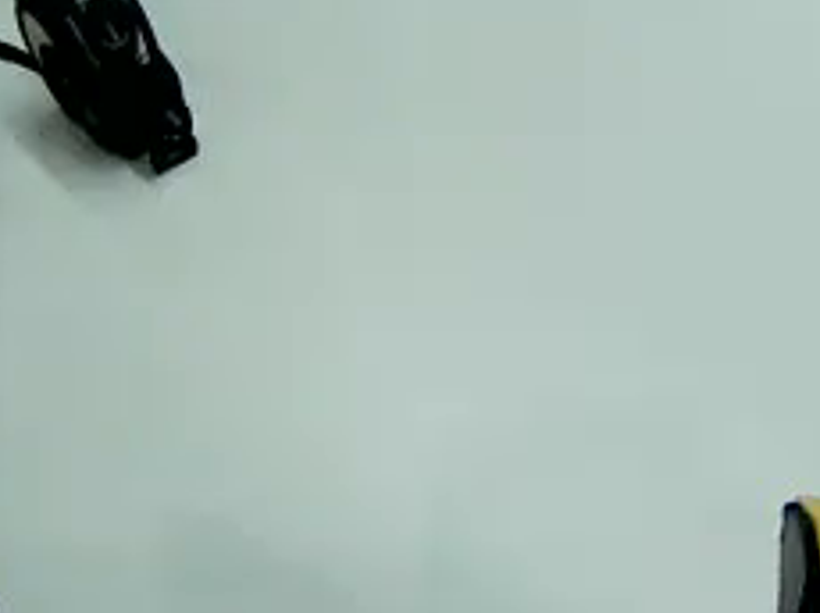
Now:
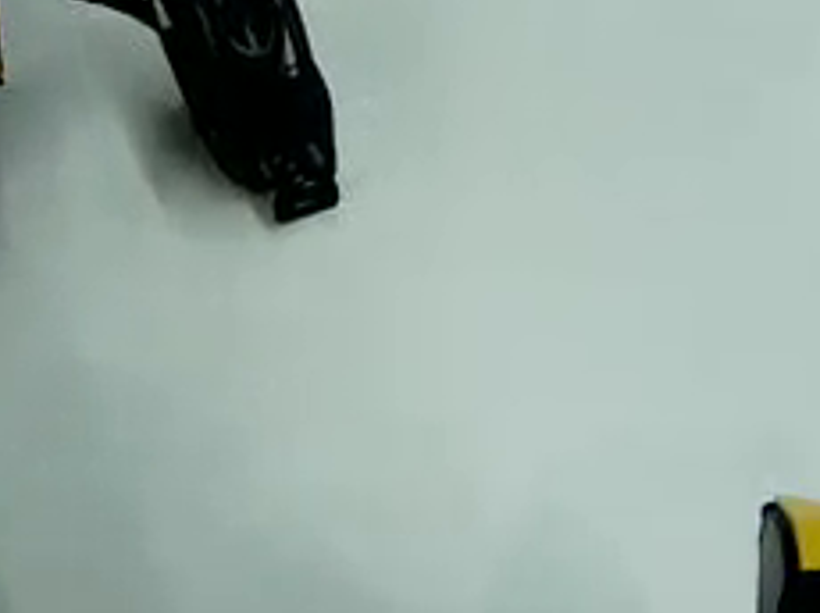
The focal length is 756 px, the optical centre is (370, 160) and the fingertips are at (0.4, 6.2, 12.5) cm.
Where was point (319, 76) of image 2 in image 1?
[166, 61]
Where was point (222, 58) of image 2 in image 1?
[94, 53]
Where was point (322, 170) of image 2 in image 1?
[181, 128]
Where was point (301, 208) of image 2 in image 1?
[172, 159]
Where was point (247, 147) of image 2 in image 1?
[121, 122]
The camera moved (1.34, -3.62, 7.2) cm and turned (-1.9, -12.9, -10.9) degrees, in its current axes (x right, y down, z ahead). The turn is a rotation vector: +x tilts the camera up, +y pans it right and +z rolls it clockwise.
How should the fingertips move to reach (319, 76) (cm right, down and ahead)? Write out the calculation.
In image 1: (166, 61)
Lens distortion: too large to triangulate
Estimated depth ≈ 26.8 cm
Right of the camera = (x - centre x) · depth / focal length = (319 - 370) · 26.8 / 756 = -1.8 cm
Down from the camera = (y - centre y) · depth / focal length = (76 - 160) · 26.8 / 756 = -3.0 cm
From the fingertips = (right, down, depth) - fingertips = (-1.8, -3.0, 26.8) - (0.4, 6.2, 12.5) = (-2.2, -9.2, 14.3) cm
Would closing now pinch that exact spot? no
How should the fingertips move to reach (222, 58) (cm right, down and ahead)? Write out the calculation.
In image 1: (94, 53)
Lens distortion: too large to triangulate
Estimated depth ≈ 24.9 cm
Right of the camera = (x - centre x) · depth / focal length = (222 - 370) · 24.9 / 756 = -4.9 cm
Down from the camera = (y - centre y) · depth / focal length = (58 - 160) · 24.9 / 756 = -3.4 cm
From the fingertips = (right, down, depth) - fingertips = (-4.9, -3.4, 24.9) - (0.4, 6.2, 12.5) = (-5.3, -9.6, 12.4) cm
Would closing now pinch that exact spot? no
